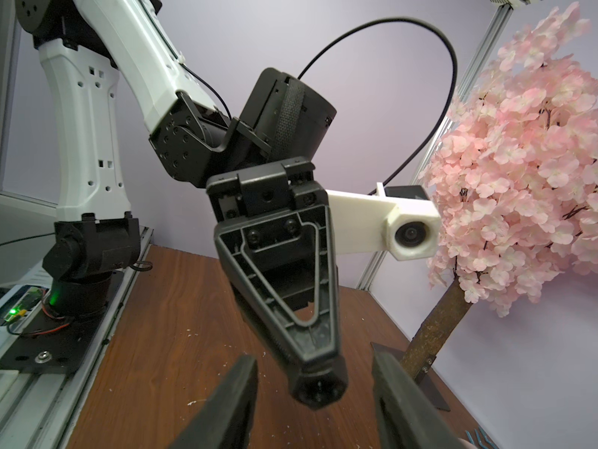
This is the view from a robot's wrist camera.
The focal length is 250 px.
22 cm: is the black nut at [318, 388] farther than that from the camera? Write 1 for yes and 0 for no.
0
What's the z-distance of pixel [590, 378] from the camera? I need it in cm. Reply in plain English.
It's 43.0 cm away.
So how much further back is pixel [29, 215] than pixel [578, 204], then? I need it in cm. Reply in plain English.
That's about 25.3 cm.
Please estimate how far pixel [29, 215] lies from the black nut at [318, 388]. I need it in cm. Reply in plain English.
About 81.5 cm apart.
